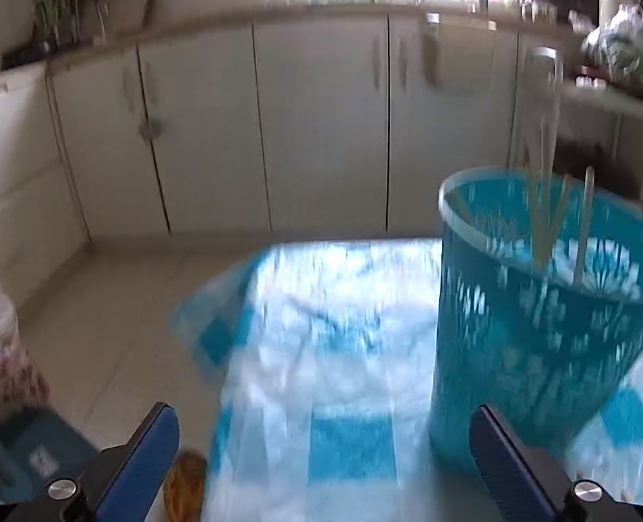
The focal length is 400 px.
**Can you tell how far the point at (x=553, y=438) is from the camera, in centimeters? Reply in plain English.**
About 16.3 cm.

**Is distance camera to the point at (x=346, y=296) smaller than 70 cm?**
yes

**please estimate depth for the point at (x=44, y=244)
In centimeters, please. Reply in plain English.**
Close to 112.7 cm.

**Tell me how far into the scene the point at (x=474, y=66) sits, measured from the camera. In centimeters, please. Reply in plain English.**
Looks like 87.5 cm.

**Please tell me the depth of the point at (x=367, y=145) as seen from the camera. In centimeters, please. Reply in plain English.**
Roughly 113.0 cm.

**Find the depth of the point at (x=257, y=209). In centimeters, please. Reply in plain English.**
About 127.1 cm from the camera.

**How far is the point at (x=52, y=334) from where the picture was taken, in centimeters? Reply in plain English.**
Maybe 100.1 cm.

